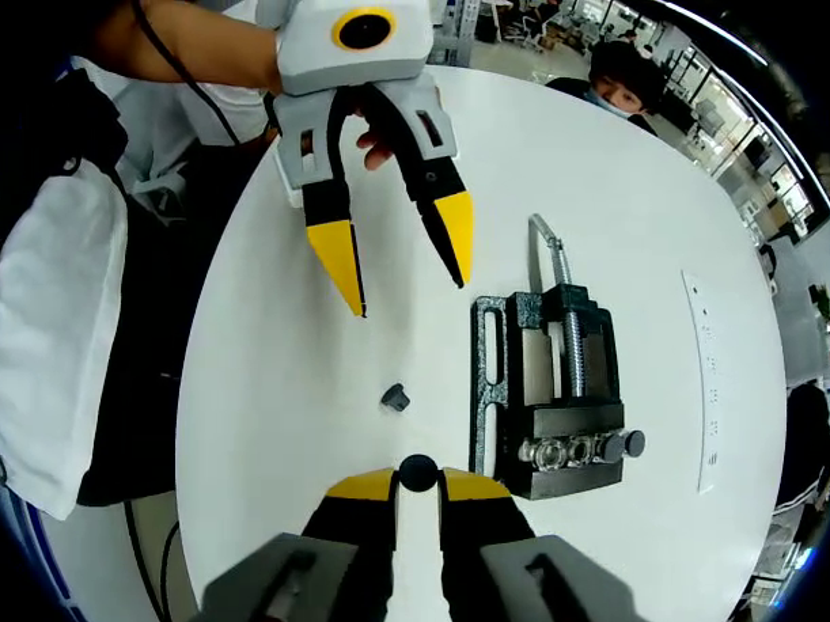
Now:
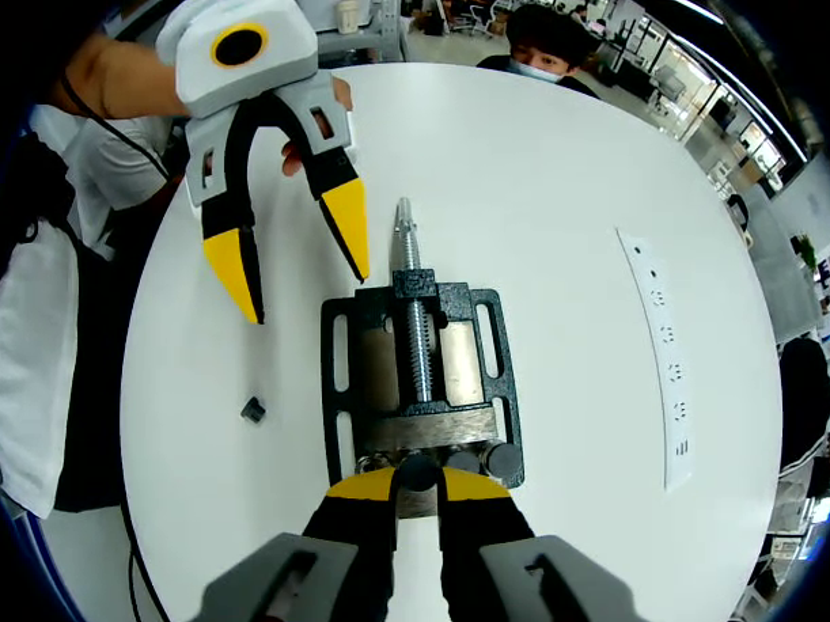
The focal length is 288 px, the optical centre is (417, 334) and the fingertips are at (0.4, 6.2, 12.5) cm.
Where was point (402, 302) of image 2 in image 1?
[563, 311]
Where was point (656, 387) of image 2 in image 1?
[699, 406]
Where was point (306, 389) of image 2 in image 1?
[455, 379]
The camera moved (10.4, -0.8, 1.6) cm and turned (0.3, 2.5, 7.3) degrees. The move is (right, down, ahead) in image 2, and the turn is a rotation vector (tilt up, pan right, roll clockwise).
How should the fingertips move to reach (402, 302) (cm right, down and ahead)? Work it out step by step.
Same point in image 1: (563, 311)
Lens distortion: too large to triangulate
Depth ≈ 17.9 cm
Right of the camera = (x − centre x) × depth / focal length = (402 − 417) × 17.9 / 288 = -0.9 cm
Down from the camera = (y − centre y) × depth / focal length = (302 − 334) × 17.9 / 288 = -2.0 cm
Offset = (right, down, depth) − fingertips = (-0.9, -2.0, 17.9) − (0.4, 6.2, 12.5) = (-1.3, -8.2, 5.4) cm
Between the fingers? no
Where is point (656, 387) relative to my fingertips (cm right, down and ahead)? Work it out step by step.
Same point in image 1: (699, 406)
Lens distortion: too large to triangulate
Depth ≈ 21.0 cm
Right of the camera ≈ 23.9 cm
Down from the camera ≈ 5.4 cm
Offset = (right, down, depth) − fingertips = (23.9, 5.4, 21.0) − (0.4, 6.2, 12.5) = (23.5, -0.8, 8.5) cm
Between the fingers? no
